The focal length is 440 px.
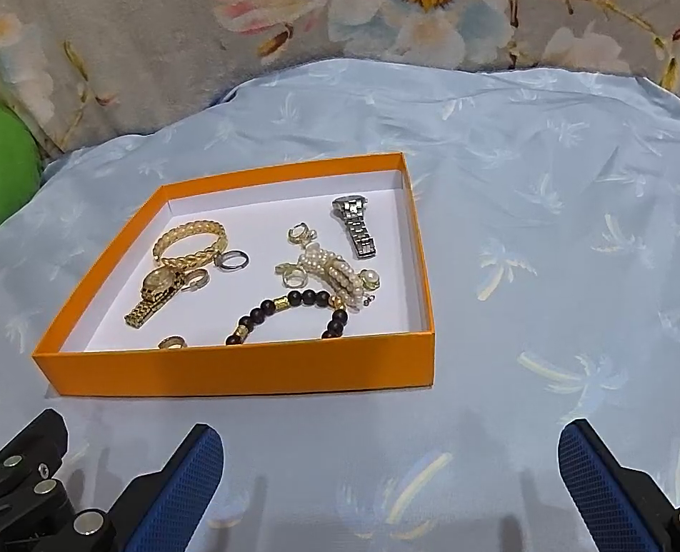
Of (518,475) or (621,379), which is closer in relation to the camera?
(518,475)

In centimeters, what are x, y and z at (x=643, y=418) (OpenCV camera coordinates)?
(12.5, 5.8, 14.5)

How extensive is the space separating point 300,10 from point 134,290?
0.388 meters

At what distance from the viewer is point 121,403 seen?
0.654ft

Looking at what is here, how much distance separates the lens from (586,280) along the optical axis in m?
0.224

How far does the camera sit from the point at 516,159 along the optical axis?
0.362 metres

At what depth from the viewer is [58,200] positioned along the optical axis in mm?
443

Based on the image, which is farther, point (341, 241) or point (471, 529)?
point (341, 241)

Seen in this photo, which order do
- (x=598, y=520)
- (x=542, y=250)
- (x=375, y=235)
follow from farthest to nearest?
(x=375, y=235) → (x=542, y=250) → (x=598, y=520)

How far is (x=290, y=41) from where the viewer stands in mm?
499

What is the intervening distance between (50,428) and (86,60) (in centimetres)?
56.2

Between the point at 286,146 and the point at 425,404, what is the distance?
338 mm

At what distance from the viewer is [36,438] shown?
0.395 ft

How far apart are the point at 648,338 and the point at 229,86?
1.825 feet

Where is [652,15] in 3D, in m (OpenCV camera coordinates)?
(0.381, -0.349, 0.386)

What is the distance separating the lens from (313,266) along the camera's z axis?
265 millimetres

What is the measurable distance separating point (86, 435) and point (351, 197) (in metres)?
0.235

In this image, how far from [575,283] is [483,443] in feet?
0.395

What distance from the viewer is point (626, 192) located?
0.944 feet

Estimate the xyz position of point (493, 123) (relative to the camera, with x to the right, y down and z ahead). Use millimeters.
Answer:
(148, -154, 402)

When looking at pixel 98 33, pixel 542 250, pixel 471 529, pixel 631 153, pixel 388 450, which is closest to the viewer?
pixel 471 529

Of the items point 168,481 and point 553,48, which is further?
point 553,48

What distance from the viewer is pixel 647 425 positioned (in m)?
0.142
